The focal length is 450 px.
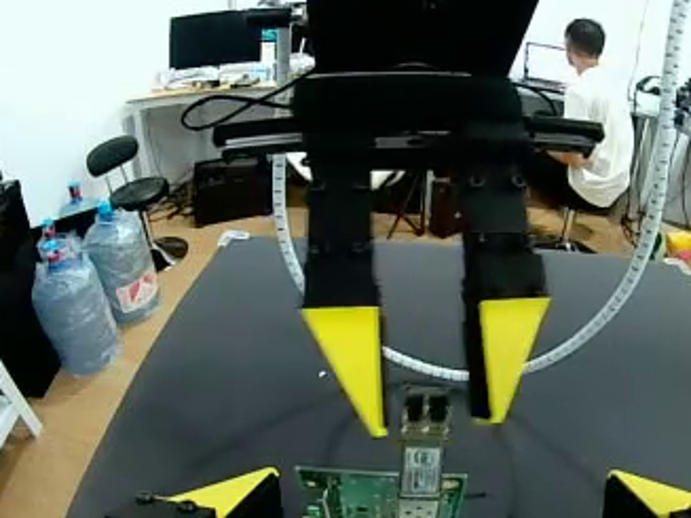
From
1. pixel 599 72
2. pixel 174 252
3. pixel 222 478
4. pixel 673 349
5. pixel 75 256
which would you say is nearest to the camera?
pixel 222 478

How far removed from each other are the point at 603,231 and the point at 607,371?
2.227 meters

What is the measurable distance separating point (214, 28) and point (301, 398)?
2779mm

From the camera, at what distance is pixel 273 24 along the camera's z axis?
17.5cm

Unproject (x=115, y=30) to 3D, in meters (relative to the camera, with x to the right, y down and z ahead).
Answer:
(-1.378, -1.312, 2.060)

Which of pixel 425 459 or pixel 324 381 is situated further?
pixel 324 381

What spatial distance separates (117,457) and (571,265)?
0.576m

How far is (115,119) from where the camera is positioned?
225.6 cm

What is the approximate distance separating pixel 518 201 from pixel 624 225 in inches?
103.88

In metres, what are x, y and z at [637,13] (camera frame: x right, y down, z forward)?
(1.750, -1.697, 2.117)

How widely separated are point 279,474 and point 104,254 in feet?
4.992

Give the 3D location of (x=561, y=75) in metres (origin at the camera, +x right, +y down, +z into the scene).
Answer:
(1.226, -1.157, 2.299)

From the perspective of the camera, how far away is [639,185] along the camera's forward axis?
7.105ft

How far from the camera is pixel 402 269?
546mm

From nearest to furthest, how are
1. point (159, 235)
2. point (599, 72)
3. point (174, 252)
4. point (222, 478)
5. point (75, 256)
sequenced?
point (222, 478) → point (75, 256) → point (599, 72) → point (174, 252) → point (159, 235)

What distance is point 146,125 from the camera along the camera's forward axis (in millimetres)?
2608

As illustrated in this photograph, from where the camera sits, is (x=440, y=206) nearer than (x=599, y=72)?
No

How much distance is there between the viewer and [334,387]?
1.258ft

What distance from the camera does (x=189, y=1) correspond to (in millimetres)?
2719

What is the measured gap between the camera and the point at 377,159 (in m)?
0.150

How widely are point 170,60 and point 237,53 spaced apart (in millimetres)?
459

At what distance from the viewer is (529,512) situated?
26.0 centimetres

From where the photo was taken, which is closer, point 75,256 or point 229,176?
point 75,256
